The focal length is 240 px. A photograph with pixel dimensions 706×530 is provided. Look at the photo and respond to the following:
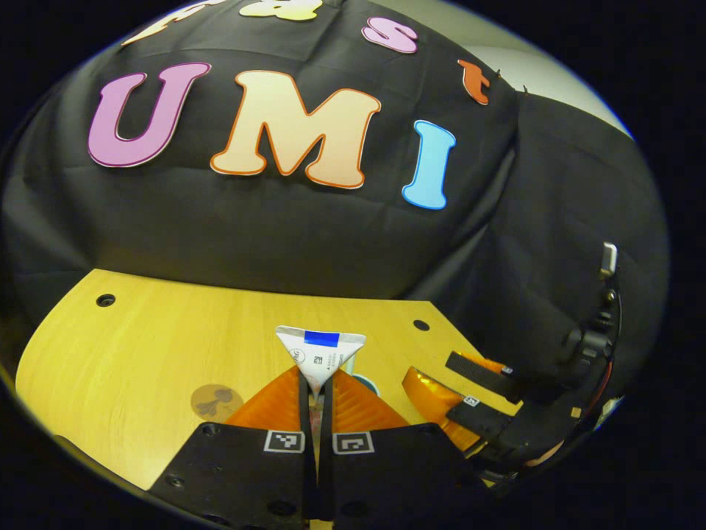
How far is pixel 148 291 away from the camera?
0.413 metres

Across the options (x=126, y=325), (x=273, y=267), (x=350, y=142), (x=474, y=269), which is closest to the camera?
(x=126, y=325)

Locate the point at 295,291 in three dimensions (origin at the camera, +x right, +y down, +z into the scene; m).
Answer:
(-0.159, 0.082, 0.632)

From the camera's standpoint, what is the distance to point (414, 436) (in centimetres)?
6.2

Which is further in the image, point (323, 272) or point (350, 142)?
point (323, 272)

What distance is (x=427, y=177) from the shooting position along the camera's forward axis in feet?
1.977

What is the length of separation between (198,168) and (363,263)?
0.508 metres

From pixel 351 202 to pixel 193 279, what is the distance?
1.537 feet

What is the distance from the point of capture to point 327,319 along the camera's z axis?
0.565 m

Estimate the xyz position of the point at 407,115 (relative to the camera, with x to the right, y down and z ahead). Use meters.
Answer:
(0.167, -0.456, 0.509)

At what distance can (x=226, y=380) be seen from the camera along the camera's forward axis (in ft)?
0.996

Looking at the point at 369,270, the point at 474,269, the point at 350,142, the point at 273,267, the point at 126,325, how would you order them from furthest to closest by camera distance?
the point at 474,269 → the point at 369,270 → the point at 273,267 → the point at 350,142 → the point at 126,325

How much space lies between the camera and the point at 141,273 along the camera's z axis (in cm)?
43.0

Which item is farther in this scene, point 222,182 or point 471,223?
point 471,223

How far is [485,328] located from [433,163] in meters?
0.651

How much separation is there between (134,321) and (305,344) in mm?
467

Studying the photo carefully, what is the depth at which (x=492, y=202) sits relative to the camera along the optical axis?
0.718 meters

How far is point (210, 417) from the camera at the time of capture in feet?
0.732

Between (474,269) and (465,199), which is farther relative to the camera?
(474,269)

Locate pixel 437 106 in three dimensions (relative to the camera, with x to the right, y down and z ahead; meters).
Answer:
(0.283, -0.541, 0.526)

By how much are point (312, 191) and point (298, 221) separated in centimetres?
8.7

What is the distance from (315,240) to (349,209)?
123 millimetres

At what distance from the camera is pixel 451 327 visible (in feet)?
2.293
